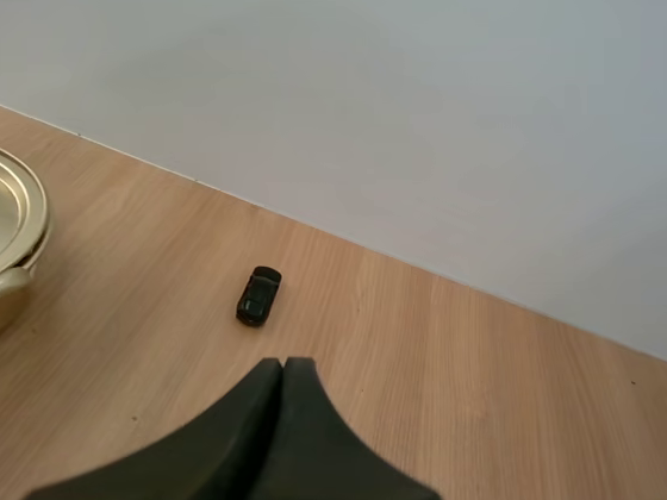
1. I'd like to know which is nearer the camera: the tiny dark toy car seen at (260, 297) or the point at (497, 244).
The tiny dark toy car seen at (260, 297).
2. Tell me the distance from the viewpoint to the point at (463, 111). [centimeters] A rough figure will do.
41cm.
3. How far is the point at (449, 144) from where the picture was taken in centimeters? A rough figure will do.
43cm.
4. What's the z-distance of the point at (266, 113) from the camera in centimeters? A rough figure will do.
45cm.
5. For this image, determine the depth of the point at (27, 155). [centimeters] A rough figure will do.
47cm.
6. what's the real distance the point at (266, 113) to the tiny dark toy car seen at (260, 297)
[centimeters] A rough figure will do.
18cm.
